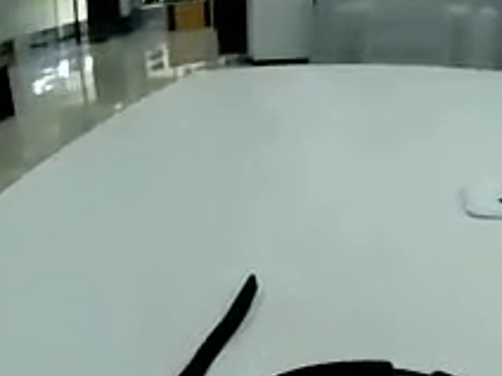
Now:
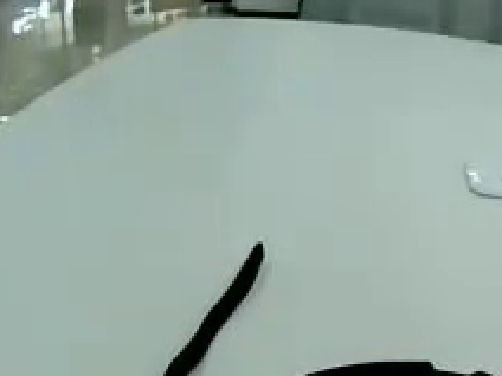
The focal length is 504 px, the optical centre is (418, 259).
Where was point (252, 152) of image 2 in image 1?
[254, 192]
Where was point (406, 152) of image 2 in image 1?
[405, 181]
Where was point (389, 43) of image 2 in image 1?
[393, 79]
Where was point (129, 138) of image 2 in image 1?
[137, 186]
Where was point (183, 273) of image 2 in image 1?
[184, 307]
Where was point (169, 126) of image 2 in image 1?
[176, 172]
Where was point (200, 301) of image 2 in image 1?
[198, 332]
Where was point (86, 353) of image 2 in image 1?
out of view
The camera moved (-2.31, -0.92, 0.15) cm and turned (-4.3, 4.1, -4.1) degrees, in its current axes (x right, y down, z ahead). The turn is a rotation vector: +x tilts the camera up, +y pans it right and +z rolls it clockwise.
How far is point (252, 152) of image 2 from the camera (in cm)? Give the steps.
Match in image 1: (254, 192)
Lens distortion: too large to triangulate
Depth by eye ≈ 35.0 cm
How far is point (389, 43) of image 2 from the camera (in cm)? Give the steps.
Match in image 1: (393, 79)
Lens distortion: too large to triangulate
Depth by eye ≈ 69.7 cm
